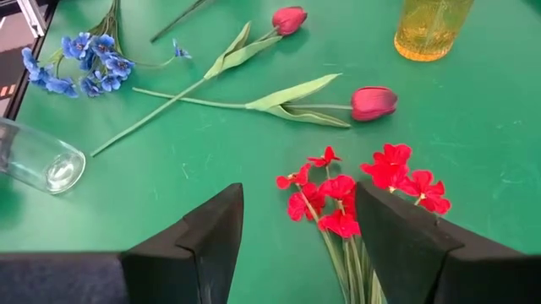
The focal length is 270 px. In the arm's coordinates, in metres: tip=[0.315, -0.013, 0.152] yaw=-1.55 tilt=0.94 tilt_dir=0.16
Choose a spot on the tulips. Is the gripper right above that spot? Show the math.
Tulips: at (372, 104)
Spot straight below the gripper: (313, 266)
Error right in the image ~ 0.071 m
Error up in the image ~ 0.141 m
Image right, in the arm's axes = (cos(yaw), sin(yaw)) = (cos(-1.55), sin(-1.55)) = (0.021, -1.000)
Image up, in the arm's axes = (-sin(yaw), cos(yaw)) = (1.000, 0.021)
Move = error right * image right + error up * image up = 0.071 * (0.021, -1.000) + 0.141 * (1.000, 0.021) = (0.142, -0.068) m
New position = tip + move = (0.315, -0.013) + (0.142, -0.068) = (0.457, -0.081) m
Distance to move = sqrt(0.142**2 + (-0.068)**2) = 0.157 m
Lined up (within 0.02 m)? 0.157 >= 0.02, so no
